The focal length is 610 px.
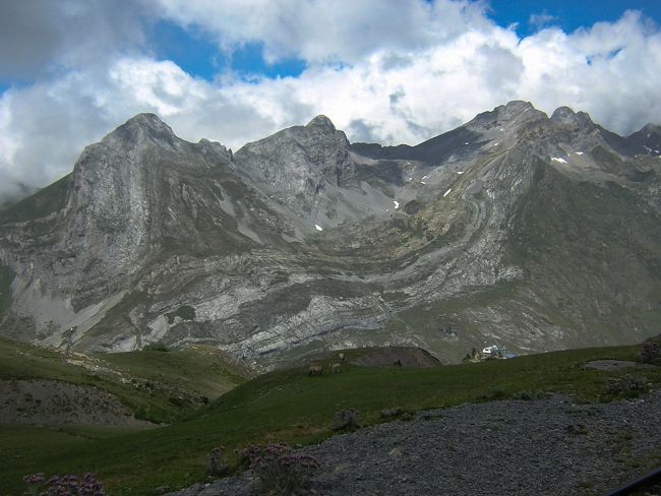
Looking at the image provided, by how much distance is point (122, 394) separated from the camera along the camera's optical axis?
79.8 m

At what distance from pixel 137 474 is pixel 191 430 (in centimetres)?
1370

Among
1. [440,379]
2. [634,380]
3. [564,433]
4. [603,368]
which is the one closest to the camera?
[564,433]

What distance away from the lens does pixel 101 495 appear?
846 inches

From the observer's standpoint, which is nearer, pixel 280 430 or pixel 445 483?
pixel 445 483

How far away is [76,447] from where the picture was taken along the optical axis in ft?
162

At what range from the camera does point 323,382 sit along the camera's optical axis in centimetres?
5897

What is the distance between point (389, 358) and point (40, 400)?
4184 cm

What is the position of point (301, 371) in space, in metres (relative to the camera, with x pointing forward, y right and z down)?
(65.94, -3.13, 13.34)

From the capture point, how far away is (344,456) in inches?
1025

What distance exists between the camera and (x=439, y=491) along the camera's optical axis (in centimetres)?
2094

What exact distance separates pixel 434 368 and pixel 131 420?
37.2 m

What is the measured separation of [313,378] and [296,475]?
134 ft

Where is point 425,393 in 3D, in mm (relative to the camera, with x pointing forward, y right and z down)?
(42938, 6683, 10256)

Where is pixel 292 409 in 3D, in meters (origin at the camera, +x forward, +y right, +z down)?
(47.16, -2.94, 12.44)

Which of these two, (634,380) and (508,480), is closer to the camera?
(508,480)

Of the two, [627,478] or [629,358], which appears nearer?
[627,478]

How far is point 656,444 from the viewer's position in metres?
23.0

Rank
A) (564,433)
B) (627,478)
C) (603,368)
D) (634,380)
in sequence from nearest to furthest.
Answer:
(627,478) < (564,433) < (634,380) < (603,368)

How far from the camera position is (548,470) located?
21.9 m

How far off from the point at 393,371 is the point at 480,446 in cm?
3658

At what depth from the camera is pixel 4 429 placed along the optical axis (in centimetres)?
5944

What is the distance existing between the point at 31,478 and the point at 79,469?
18.6 m
